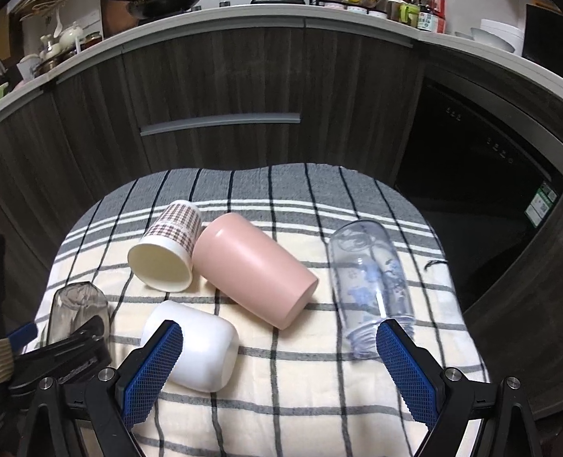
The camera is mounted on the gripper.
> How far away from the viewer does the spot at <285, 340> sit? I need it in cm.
21.8 centimeters
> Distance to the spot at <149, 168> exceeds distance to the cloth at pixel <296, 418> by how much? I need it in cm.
73.3 centimeters
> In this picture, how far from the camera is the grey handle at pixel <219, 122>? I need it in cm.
78.9 centimeters
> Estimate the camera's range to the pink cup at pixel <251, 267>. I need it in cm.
20.5 centimeters
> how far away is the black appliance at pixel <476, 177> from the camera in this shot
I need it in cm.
46.7 centimeters
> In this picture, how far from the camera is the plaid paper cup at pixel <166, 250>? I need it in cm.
21.2 centimeters
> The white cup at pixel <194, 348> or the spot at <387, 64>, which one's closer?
The white cup at pixel <194, 348>
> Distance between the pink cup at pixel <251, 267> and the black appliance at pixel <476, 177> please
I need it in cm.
59.7 centimeters
